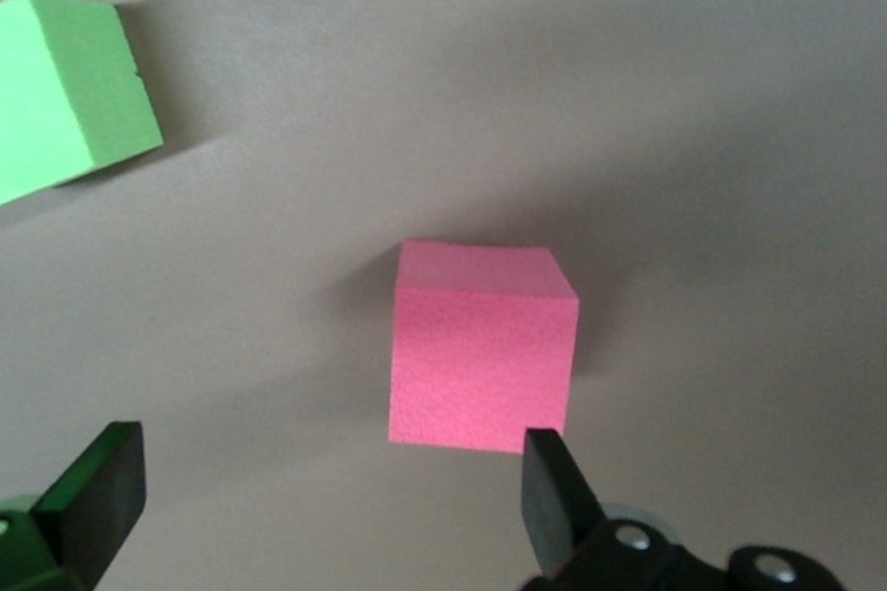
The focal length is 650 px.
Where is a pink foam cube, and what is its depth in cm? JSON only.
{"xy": [486, 317], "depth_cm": 21.5}
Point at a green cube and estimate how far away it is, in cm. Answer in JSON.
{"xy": [20, 97], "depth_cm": 20.9}
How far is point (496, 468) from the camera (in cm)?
29.4
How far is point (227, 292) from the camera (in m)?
0.284
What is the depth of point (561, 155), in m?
0.257
